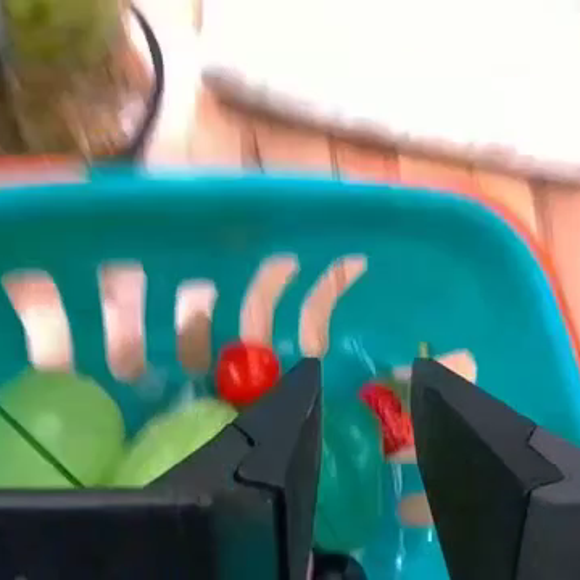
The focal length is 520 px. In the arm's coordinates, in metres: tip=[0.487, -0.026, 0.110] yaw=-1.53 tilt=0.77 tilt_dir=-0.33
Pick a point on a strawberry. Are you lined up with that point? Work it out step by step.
Strawberry: pixel (379, 397)
Spot straight below the gripper: (257, 438)
Gap right in the picture ≈ 0.041 m
Gap up in the picture ≈ 0.013 m
Picture right, in the arm's axes = (cos(yaw), sin(yaw)) = (cos(-1.53), sin(-1.53)) = (0.041, -0.999)
Picture up, in the arm's axes = (-sin(yaw), cos(yaw)) = (0.999, 0.041)
Move = gap right × picture right + gap up × picture up = 0.041 × (0.041, -0.999) + 0.013 × (0.999, 0.041) = (0.015, -0.040) m
Goal = tip + move = (0.487, -0.026) + (0.015, -0.040) = (0.502, -0.066) m
Distance to move = √(0.015² + (-0.040)²) = 0.043 m
Lined up (within 0.02 m)? 0.043 ≥ 0.02, so no
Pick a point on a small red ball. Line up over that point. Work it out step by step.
Small red ball: pixel (247, 364)
Spot straight below the gripper: (257, 438)
Gap right in the picture ≈ -0.011 m
Gap up in the picture ≈ 0.024 m
Picture right, in the arm's axes = (cos(yaw), sin(yaw)) = (cos(-1.53), sin(-1.53)) = (0.041, -0.999)
Picture up, in the arm's axes = (-sin(yaw), cos(yaw)) = (0.999, 0.041)
Move = gap right × picture right + gap up × picture up = -0.011 × (0.041, -0.999) + 0.024 × (0.999, 0.041) = (0.024, 0.012) m
Goal = tip + move = (0.487, -0.026) + (0.024, 0.012) = (0.511, -0.014) m
Distance to move = √(0.024² + 0.012²) = 0.027 m
Lined up before the move (within 0.02 m)? 0.027 ≥ 0.02, so no
